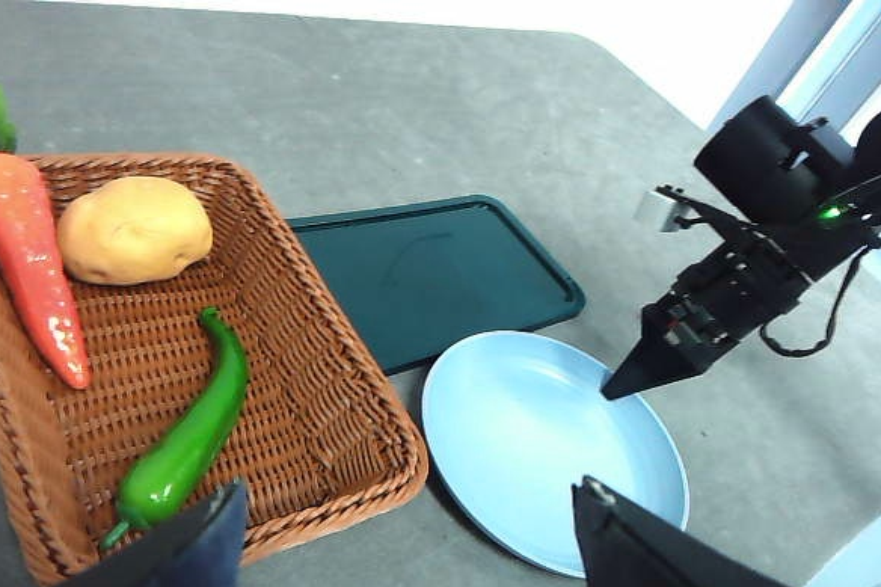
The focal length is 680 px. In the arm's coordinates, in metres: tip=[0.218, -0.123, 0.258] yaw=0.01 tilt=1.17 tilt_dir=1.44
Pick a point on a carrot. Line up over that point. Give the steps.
Carrot: at (3, 189)
Going straight down, the gripper lands: below the image
Gap right in the image ~ -0.187 m
Gap up in the image ~ 0.274 m
Image right, in the arm's axes = (cos(yaw), sin(yaw)) = (cos(0.01), sin(0.01)) = (1.000, 0.010)
Image up, in the arm's axes = (-sin(yaw), cos(yaw)) = (-0.010, 1.000)
Move = gap right * image right + gap up * image up = -0.187 * (1.000, 0.010) + 0.274 * (-0.010, 1.000) = (-0.190, 0.272) m
New position = tip + move = (0.218, -0.123) + (-0.190, 0.272) = (0.028, 0.149) m
Distance to move = sqrt((-0.190)**2 + 0.272**2) = 0.332 m
Already lined up (within 0.02 m)? 0.332 >= 0.02, so no
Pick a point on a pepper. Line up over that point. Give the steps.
Pepper: at (165, 476)
Going straight down, the gripper lands: below the image
Gap right in the image ~ -0.065 m
Gap up in the image ~ 0.135 m
Image right, in the arm's axes = (cos(yaw), sin(yaw)) = (cos(0.01), sin(0.01)) = (1.000, 0.010)
Image up, in the arm's axes = (-sin(yaw), cos(yaw)) = (-0.010, 1.000)
Move = gap right * image right + gap up * image up = -0.065 * (1.000, 0.010) + 0.135 * (-0.010, 1.000) = (-0.066, 0.134) m
New position = tip + move = (0.218, -0.123) + (-0.066, 0.134) = (0.152, 0.011) m
Distance to move = sqrt((-0.066)**2 + 0.134**2) = 0.149 m
Already lined up (within 0.02 m)? 0.149 >= 0.02, so no
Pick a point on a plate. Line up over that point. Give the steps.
Plate: at (519, 421)
Going straight down, the gripper lands: below the image
Gap right in the image ~ 0.160 m
Gap up in the image ~ 0.261 m
Image right, in the arm's axes = (cos(yaw), sin(yaw)) = (cos(0.01), sin(0.01)) = (1.000, 0.010)
Image up, in the arm's axes = (-sin(yaw), cos(yaw)) = (-0.010, 1.000)
Move = gap right * image right + gap up * image up = 0.160 * (1.000, 0.010) + 0.261 * (-0.010, 1.000) = (0.157, 0.263) m
New position = tip + move = (0.218, -0.123) + (0.157, 0.263) = (0.375, 0.140) m
Distance to move = sqrt(0.157**2 + 0.263**2) = 0.306 m
Already lined up (within 0.02 m)? 0.306 >= 0.02, so no
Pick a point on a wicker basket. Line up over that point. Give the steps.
Wicker basket: at (326, 445)
Going straight down, the gripper lands: below the image
Gap right in the image ~ 0.017 m
Gap up in the image ~ 0.193 m
Image right, in the arm's axes = (cos(yaw), sin(yaw)) = (cos(0.01), sin(0.01)) = (1.000, 0.010)
Image up, in the arm's axes = (-sin(yaw), cos(yaw)) = (-0.010, 1.000)
Move = gap right * image right + gap up * image up = 0.017 * (1.000, 0.010) + 0.193 * (-0.010, 1.000) = (0.015, 0.193) m
New position = tip + move = (0.218, -0.123) + (0.015, 0.193) = (0.233, 0.070) m
Distance to move = sqrt(0.015**2 + 0.193**2) = 0.194 m
Already lined up (within 0.02 m)? 0.194 >= 0.02, so no
